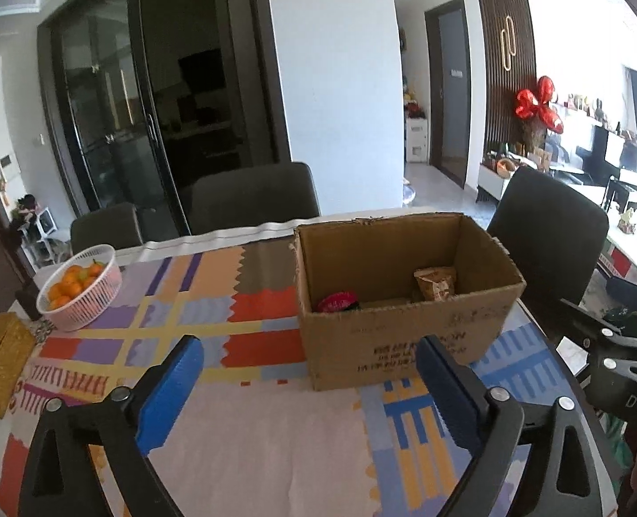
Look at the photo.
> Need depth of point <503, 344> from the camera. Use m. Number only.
0.321
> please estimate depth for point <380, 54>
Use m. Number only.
1.024
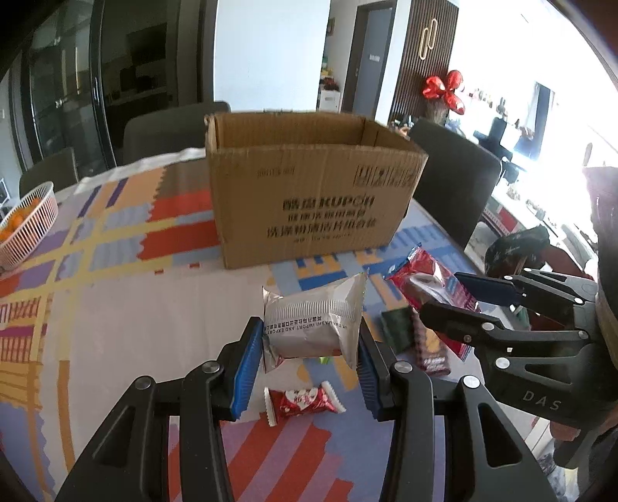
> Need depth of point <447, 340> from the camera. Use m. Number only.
0.129
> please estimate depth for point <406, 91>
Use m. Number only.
1.854
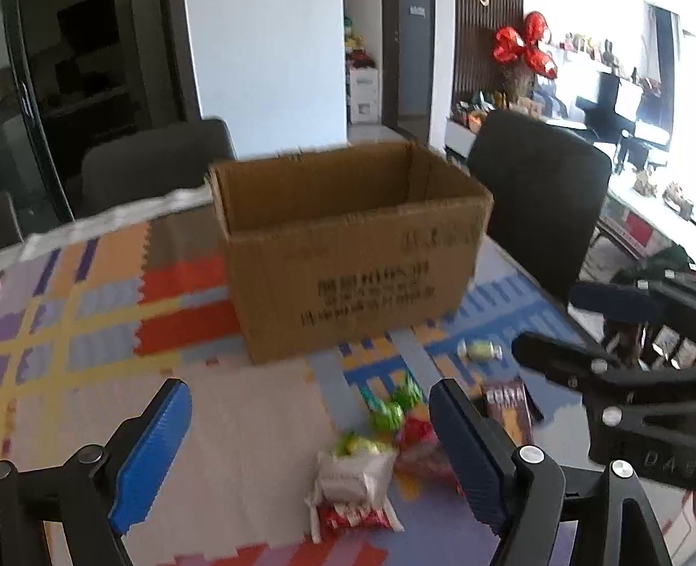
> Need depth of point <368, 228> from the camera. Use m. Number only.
0.260
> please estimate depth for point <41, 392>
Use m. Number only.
0.271
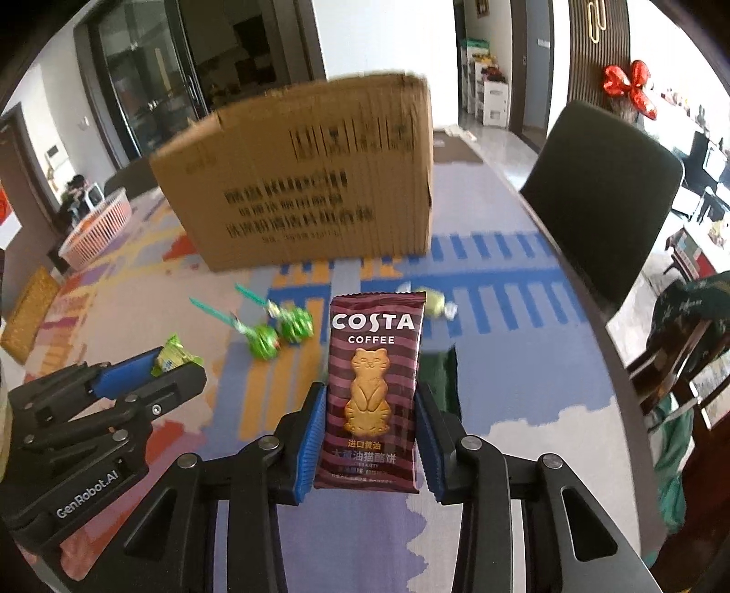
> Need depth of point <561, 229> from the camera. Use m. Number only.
0.550
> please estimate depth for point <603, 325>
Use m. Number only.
0.179
